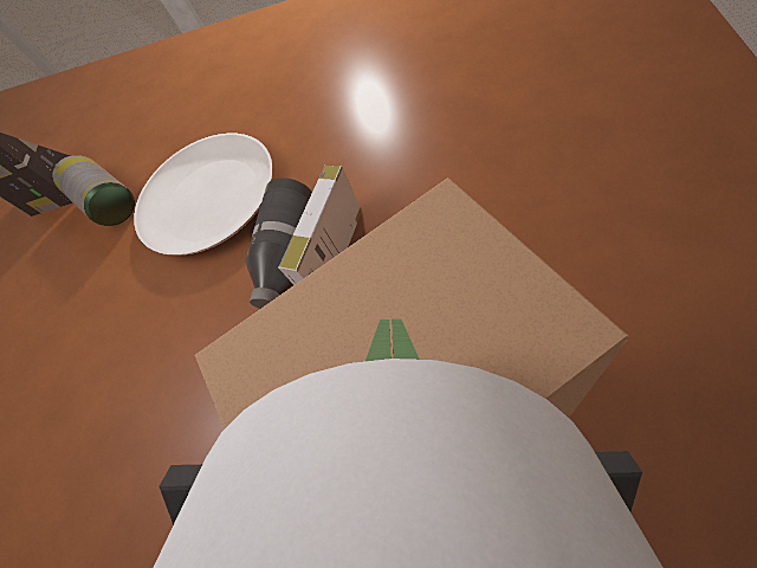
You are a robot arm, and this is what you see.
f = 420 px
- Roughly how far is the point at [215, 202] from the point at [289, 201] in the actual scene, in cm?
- Roughly 16.5 centimetres
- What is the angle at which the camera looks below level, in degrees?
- Roughly 59 deg
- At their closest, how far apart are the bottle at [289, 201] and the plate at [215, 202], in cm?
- Roughly 1.2 centimetres
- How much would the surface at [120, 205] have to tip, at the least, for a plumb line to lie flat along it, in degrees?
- Roughly 0 deg
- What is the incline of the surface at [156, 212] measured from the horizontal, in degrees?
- Roughly 23 deg
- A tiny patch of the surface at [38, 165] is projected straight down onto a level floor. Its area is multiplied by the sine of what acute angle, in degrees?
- Roughly 0 deg
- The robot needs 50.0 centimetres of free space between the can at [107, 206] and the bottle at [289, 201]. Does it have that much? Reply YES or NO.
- NO
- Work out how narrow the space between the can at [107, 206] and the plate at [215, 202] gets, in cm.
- Roughly 1.4 centimetres
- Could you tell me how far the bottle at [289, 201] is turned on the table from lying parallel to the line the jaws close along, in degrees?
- Roughly 83 deg
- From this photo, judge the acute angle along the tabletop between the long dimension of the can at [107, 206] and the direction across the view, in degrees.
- Roughly 40 deg
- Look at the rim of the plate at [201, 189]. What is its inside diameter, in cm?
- Roughly 20.4 centimetres
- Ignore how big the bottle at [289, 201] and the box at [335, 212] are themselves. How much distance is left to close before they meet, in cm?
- Roughly 1.4 centimetres
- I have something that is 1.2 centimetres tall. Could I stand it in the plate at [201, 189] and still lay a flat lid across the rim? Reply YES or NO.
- YES
